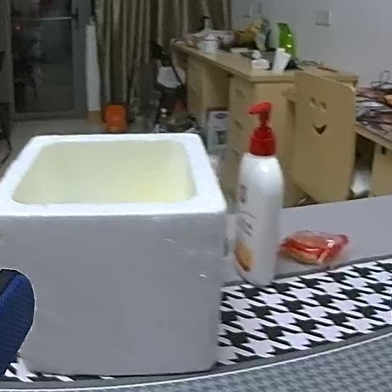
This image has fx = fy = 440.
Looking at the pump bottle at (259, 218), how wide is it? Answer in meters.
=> It measures about 0.048 m.
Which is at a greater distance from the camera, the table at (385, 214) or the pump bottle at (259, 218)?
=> That would be the table.
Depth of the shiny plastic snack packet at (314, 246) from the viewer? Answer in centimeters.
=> Looks like 50.8 cm.
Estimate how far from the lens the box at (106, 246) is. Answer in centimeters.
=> Depth: 28.5 cm.
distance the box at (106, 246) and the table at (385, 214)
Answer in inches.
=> Straight line: 19.2 in.
